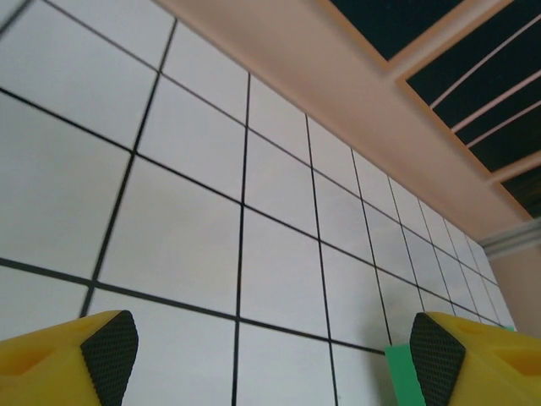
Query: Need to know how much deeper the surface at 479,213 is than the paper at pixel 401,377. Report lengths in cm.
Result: 45.1cm
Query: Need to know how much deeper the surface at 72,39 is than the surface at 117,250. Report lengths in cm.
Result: 4.9cm
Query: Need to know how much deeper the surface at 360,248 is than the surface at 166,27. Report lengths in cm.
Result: 6.0cm
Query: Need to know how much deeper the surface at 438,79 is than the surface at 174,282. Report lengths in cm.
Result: 24.5cm
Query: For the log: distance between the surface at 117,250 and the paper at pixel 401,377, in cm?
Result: 24.8cm
